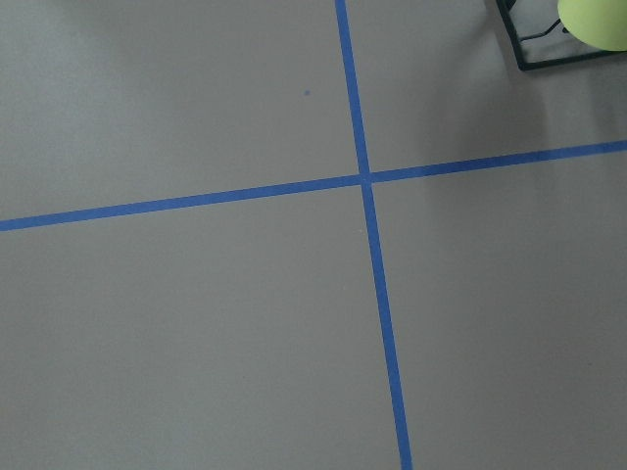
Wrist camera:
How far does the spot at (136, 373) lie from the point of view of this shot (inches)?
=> 16.5 inches.
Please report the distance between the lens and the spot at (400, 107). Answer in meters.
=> Its depth is about 0.440 meters.
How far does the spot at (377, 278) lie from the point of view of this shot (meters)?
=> 0.424 meters, roughly.
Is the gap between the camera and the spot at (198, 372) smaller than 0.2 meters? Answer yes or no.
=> No.
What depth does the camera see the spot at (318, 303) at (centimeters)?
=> Approximately 42.3 centimeters.
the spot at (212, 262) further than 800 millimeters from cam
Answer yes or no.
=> No.
